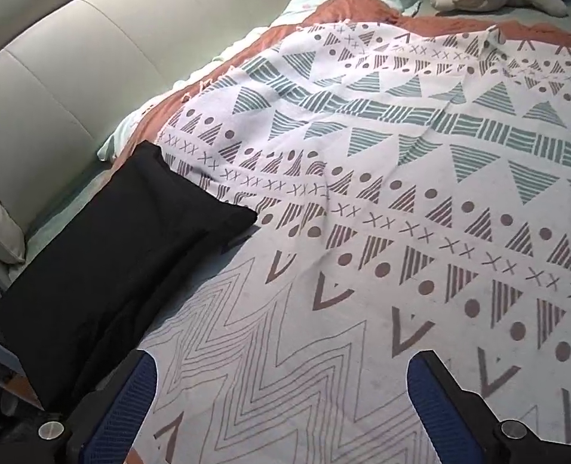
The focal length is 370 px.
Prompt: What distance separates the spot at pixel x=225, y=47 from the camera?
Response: ~1.087 m

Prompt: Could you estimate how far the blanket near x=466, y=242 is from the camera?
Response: ~0.363 m

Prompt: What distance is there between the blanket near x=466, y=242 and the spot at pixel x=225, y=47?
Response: ~1.014 m

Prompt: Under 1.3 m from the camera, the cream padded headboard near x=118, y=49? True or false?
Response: True

